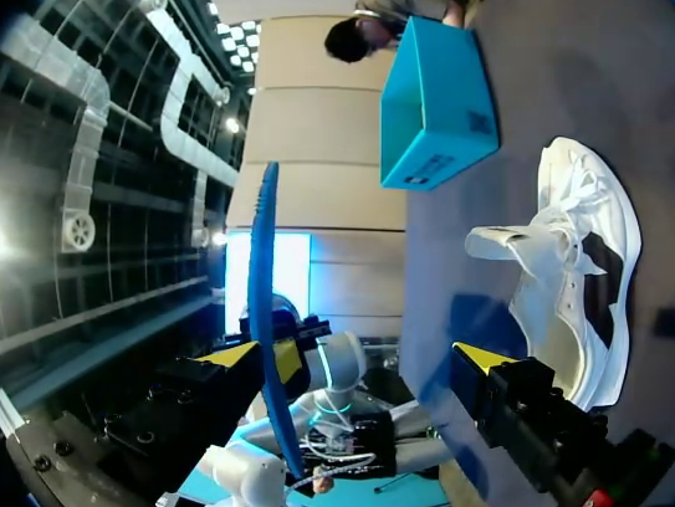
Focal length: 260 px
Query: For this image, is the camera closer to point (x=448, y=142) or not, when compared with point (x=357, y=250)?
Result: Yes.
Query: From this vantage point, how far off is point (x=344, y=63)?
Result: 2.03 m.
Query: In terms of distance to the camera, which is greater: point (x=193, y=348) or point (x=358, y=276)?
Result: Point (x=193, y=348).
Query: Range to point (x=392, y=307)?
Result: 2.12 m.
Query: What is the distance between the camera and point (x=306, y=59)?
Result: 2.00 m.
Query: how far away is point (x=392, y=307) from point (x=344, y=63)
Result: 2.30 m.
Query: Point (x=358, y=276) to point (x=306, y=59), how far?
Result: 2.10 m.
